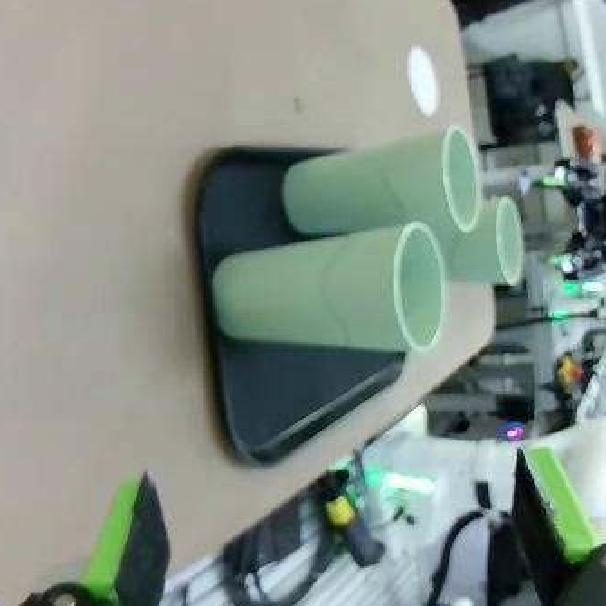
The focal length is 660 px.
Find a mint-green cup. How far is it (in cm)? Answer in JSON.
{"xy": [362, 290], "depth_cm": 41.3}
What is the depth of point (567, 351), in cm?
241.9
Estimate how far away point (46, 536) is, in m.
0.369
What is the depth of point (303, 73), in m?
0.745
